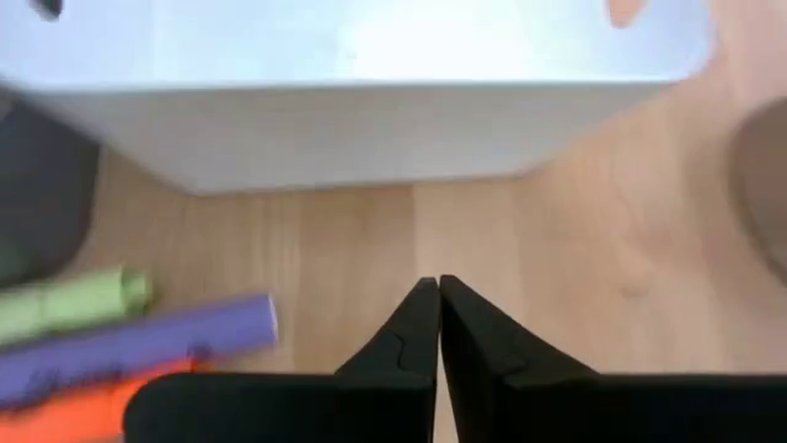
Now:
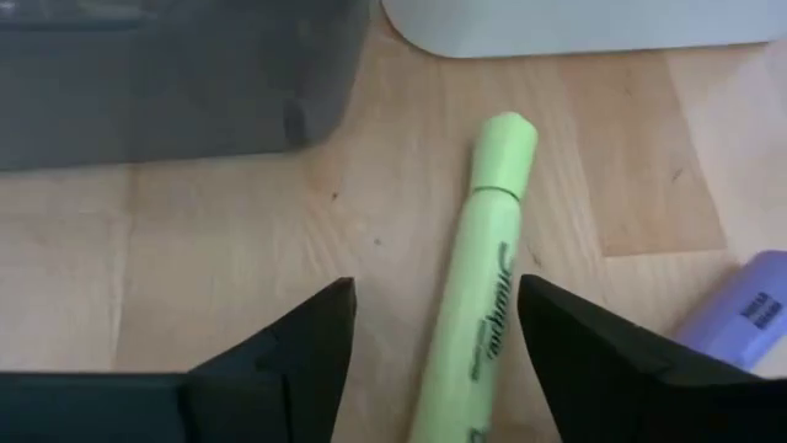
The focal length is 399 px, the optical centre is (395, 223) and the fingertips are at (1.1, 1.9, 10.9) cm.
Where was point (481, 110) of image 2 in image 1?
[213, 244]
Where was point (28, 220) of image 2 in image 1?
out of view
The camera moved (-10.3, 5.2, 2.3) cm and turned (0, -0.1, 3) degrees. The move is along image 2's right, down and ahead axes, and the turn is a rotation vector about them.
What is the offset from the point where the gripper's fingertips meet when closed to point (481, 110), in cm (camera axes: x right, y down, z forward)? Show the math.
Same point in image 1: (213, 244)
Lens distortion: small
Corrected for the turn = (213, 244) rotated by (0, 0.1, -3) degrees = (215, 253)
Parallax in x = 215 - 481 = -266 px
Pixels from centre = 215 - 395 = -180 px
Depth = (focal length × move right - pixels from centre × move ahead) / parallax = (399 × (-10.3) - (-180) × 2.3) / (-266) = (-4109.7 - (-414)) / (-266) = -3695.7 / (-266) = 13.9 cm
Right of the camera = (x - centre x) × depth / focal length = (481 - 395) × 13.9 / 399 = 3.0 cm
Down from the camera = (y - centre y) × depth / focal length = (110 - 223) × 13.9 / 399 = -3.9 cm
From the fingertips = (right, down, depth) - fingertips = (3.0, -3.9, 13.9) - (1.1, 1.9, 10.9) = (1.9, -5.8, 3.0) cm
Is that point where the fingertips would close? no
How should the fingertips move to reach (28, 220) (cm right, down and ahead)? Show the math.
Same point in image 1: out of view, so can't triangulate
Depth by eye ≈ 10.6 cm
Right of the camera ≈ -9.9 cm
Down from the camera ≈ -0.1 cm
From the fingertips = (right, down, depth) - fingertips = (-9.9, -0.1, 10.6) - (1.1, 1.9, 10.9) = (-11.0, -2.0, -0.3) cm
Is that point where the fingertips would close? no
